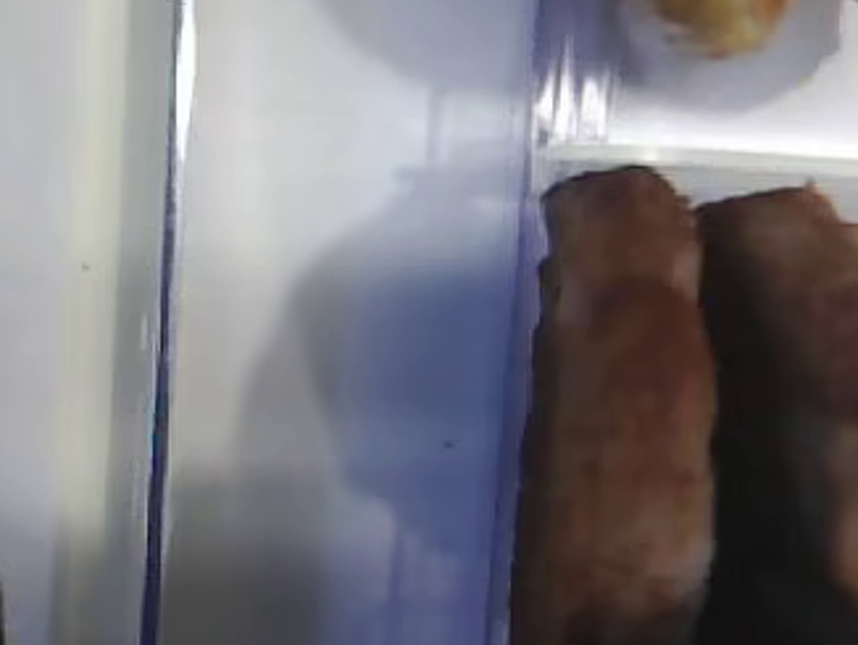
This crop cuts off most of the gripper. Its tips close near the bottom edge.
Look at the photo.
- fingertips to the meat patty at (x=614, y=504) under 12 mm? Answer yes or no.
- No.
